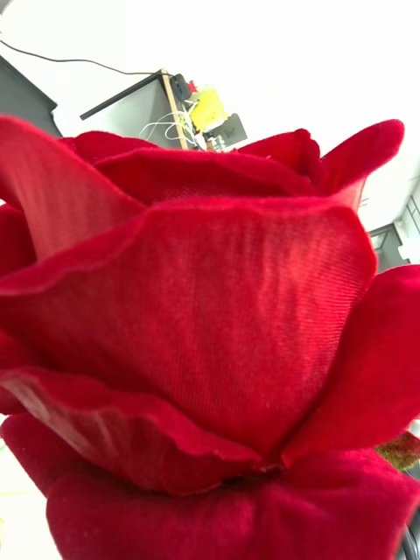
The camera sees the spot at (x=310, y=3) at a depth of 5.8 feet.
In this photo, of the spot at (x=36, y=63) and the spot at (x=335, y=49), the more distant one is the spot at (x=335, y=49).
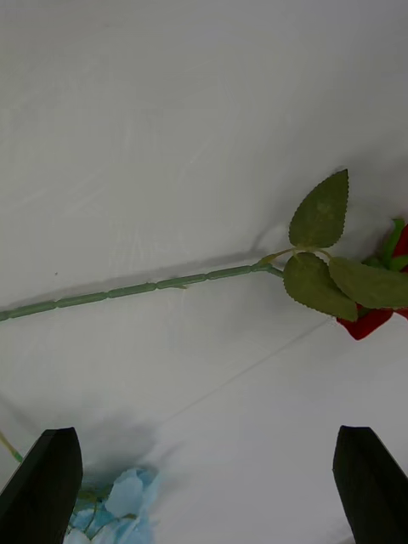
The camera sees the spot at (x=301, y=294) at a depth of 0.6 feet.
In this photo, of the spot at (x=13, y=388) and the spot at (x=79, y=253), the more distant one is the spot at (x=13, y=388).
